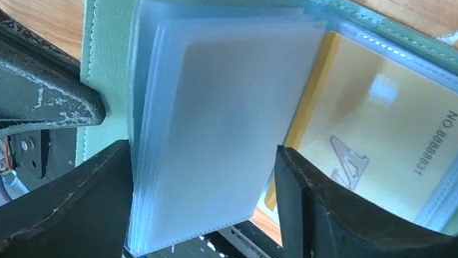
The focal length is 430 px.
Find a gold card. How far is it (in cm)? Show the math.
Location: (381, 129)
Edge pixels: (304, 92), (450, 165)
Span in the image = sqrt((450 - 304)**2 + (165 - 92)**2) = 163 px
True span ~ 5.4 cm
Distance = focal length * true span / span in the image = 430 * 5.4 / 163 = 14.2 cm
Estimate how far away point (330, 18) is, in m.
0.15
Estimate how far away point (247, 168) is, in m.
0.17
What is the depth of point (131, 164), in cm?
13.8
